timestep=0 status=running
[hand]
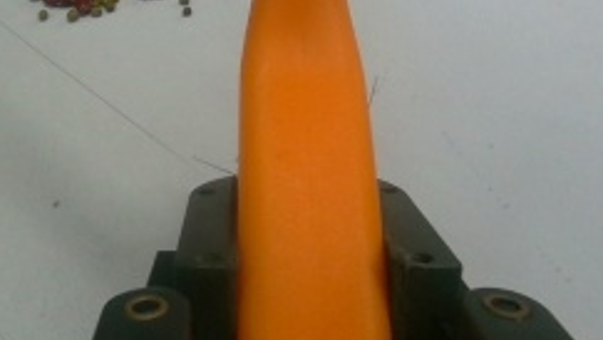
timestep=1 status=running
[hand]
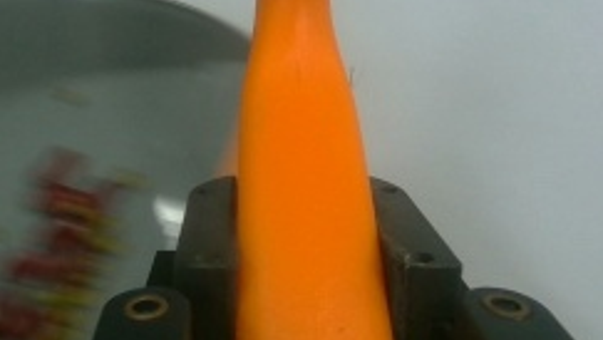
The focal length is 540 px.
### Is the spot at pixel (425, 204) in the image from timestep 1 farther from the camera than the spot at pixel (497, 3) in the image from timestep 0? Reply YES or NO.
NO

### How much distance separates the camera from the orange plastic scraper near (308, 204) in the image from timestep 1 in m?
0.088 m

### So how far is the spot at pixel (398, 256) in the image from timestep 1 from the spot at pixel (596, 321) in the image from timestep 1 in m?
0.097 m

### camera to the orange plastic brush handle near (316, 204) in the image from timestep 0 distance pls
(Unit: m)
0.089 m

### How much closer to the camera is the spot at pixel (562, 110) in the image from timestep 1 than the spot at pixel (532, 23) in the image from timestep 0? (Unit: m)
0.107 m

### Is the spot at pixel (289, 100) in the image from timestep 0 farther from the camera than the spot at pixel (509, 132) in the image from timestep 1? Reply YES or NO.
NO

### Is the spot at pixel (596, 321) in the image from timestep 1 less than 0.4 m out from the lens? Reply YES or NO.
YES

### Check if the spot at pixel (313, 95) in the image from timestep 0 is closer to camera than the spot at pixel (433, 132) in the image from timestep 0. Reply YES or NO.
YES

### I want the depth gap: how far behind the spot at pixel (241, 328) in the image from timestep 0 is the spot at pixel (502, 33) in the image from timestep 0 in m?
0.209 m

